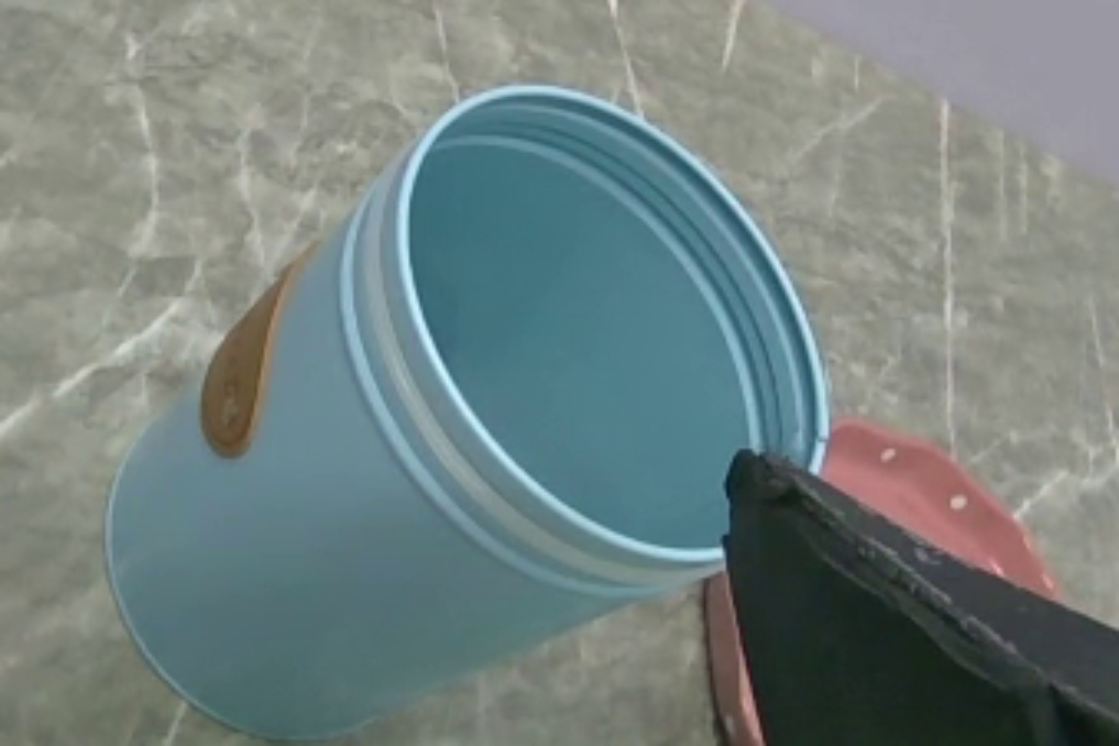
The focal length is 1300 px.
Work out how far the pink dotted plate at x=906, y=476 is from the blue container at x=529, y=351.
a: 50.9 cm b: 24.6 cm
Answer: b
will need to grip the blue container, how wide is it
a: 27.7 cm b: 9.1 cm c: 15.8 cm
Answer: b
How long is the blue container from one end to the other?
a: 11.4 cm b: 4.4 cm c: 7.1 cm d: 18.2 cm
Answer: d
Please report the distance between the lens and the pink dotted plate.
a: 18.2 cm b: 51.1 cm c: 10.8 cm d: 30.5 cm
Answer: b
